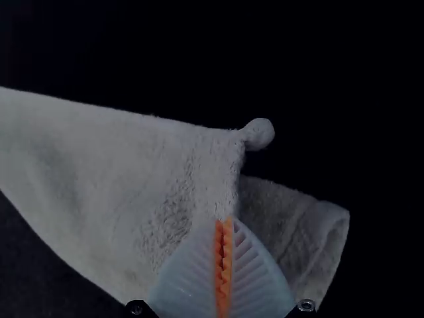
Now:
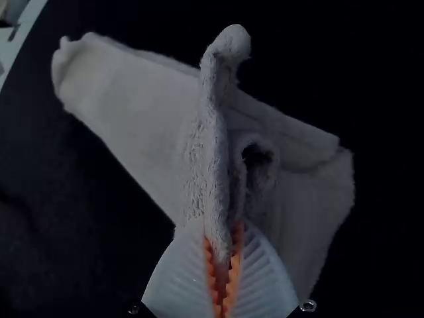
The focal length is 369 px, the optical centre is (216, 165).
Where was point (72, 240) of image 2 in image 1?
out of view
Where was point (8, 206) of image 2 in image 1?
out of view
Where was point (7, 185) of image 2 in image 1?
out of view
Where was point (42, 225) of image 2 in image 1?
out of view
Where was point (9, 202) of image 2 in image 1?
out of view
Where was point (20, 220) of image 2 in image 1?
out of view
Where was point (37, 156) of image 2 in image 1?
out of view
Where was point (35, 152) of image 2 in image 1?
out of view
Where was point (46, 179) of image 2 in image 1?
out of view
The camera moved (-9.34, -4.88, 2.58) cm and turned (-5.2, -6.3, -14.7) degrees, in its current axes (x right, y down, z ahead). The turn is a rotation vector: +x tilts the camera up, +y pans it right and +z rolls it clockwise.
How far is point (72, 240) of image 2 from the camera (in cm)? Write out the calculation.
Same point in image 1: out of view, so can't triangulate
Estimated depth ≈ 32.5 cm
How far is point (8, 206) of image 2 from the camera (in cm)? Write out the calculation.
Same point in image 1: out of view, so can't triangulate
Estimated depth ≈ 41.4 cm
